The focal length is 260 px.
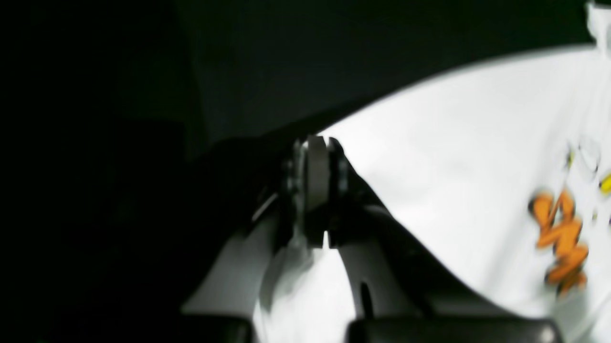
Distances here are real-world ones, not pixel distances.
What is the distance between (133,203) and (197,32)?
13.6cm

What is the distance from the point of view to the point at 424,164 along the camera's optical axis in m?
0.210

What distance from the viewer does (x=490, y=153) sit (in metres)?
0.222

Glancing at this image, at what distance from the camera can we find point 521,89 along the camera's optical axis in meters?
0.241

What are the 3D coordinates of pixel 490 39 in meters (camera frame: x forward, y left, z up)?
(0.247, -0.173, 0.130)

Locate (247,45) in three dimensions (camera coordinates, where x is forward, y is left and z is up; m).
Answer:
(0.205, 0.050, 0.102)

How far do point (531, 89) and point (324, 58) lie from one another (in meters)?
0.199

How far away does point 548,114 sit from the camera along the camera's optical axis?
0.788 feet

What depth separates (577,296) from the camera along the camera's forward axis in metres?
0.216

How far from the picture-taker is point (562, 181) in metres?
0.230

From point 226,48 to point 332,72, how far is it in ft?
0.282

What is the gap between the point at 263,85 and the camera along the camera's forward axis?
0.663 ft

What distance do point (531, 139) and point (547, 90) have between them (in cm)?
5.8

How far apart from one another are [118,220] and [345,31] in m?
0.226

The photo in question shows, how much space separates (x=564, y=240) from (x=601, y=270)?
0.047 m

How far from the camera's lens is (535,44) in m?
0.255

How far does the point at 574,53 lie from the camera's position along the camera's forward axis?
261mm

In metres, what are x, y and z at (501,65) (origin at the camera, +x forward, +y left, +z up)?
(0.243, -0.180, 0.104)
